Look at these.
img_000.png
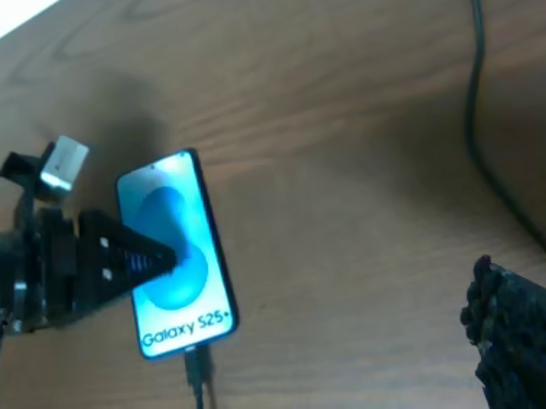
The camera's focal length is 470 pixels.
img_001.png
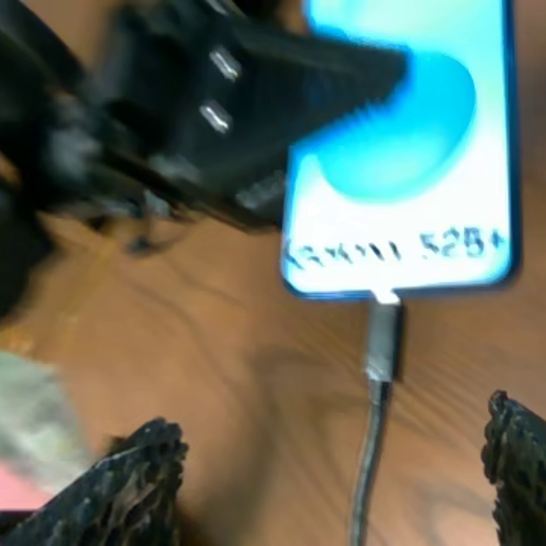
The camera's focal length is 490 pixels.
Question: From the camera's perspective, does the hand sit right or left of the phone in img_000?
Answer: Right

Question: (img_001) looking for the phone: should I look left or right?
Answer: Right

